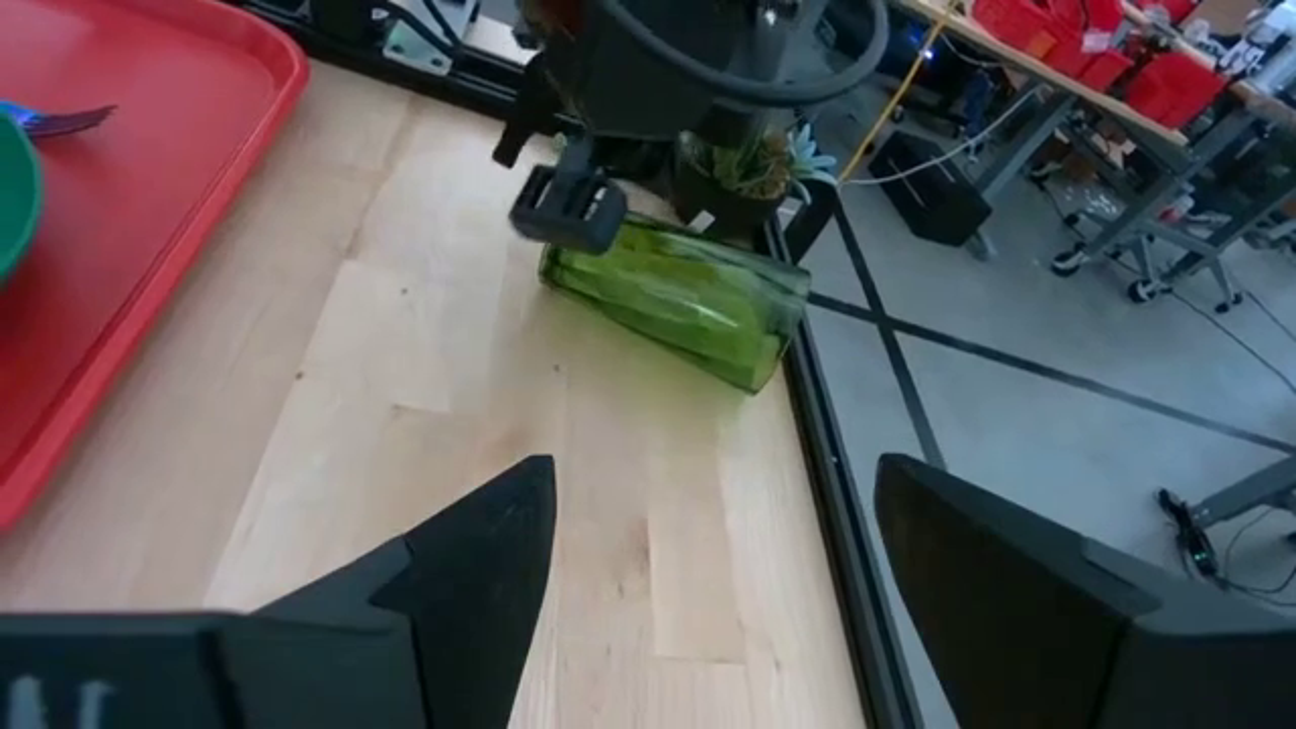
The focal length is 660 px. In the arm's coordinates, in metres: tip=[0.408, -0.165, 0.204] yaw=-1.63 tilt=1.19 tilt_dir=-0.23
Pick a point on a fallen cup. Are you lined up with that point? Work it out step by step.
Fallen cup: pixel (673, 300)
Spot straight below the gripper: below the image
Offset right in the image ≈ 0.070 m
Offset up in the image ≈ 0.264 m
Image right, in the arm's axes = (cos(yaw), sin(yaw)) = (cos(-1.63), sin(-1.63)) = (-0.059, -0.998)
Image up, in the arm's axes = (-sin(yaw), cos(yaw)) = (0.998, -0.059)
Move = offset right * image right + offset up * image up = 0.070 * (-0.059, -0.998) + 0.264 * (0.998, -0.059) = (0.259, -0.085) m
Target = tip + move = (0.408, -0.165) + (0.259, -0.085) = (0.667, -0.250) m
Length of the move = sqrt(0.259^2 + (-0.085)^2) = 0.273 m
Lined up (within 0.02 m)? 0.273 >= 0.02, so no
